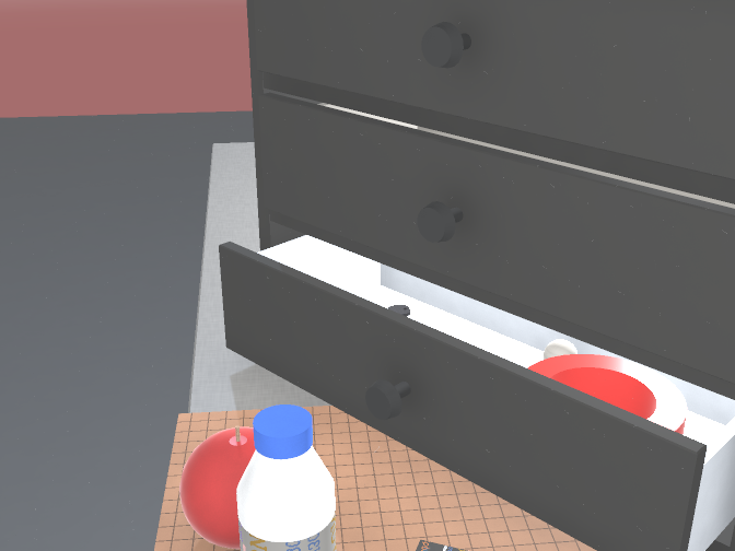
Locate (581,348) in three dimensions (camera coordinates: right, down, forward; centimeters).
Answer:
(17.7, 6.0, 73.1)

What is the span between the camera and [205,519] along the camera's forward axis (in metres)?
0.54

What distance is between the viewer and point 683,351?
0.51m

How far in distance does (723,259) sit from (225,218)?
0.73m

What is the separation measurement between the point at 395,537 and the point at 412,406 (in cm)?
9.1

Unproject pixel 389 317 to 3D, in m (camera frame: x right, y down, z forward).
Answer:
(0.015, 0.029, 0.611)

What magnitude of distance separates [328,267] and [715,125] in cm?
42.8

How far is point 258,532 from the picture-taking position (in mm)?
453

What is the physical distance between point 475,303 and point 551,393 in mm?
278

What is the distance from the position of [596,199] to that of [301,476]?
235 mm

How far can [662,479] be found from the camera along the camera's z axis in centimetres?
48.8

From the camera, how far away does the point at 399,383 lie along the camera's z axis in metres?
0.62

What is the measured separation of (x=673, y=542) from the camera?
0.50m

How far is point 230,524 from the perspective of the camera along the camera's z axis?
532 mm

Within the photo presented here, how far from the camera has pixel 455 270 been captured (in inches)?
24.42

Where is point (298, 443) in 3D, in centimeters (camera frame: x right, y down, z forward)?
(-3.5, 8.4, 44.3)

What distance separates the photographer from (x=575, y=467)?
20.88 inches
